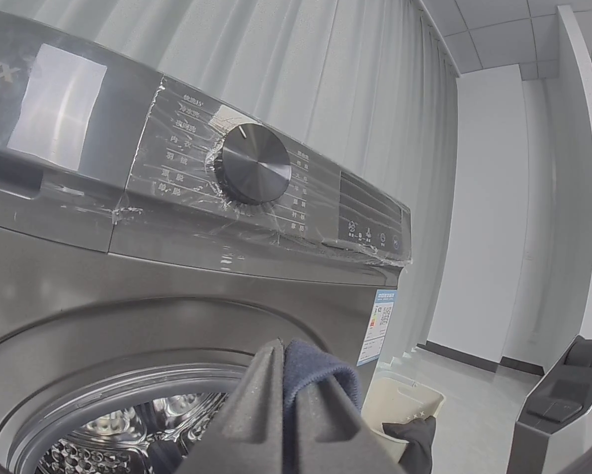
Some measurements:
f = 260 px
[INFO] sensor-to-laundry basket @ (402, 399) distance: 83.2 cm
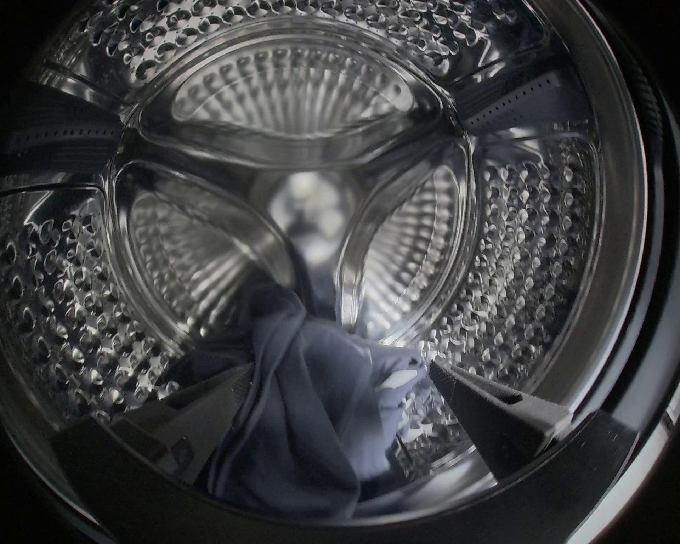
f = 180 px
[INFO] sensor-to-spot at (206, 149) distance: 13.1 cm
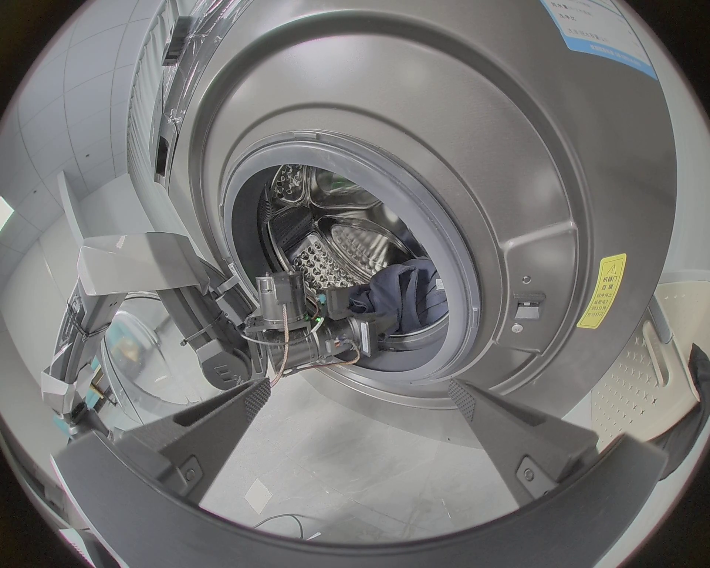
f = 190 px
[INFO] sensor-to-spot at (242, 119) distance: 11.3 cm
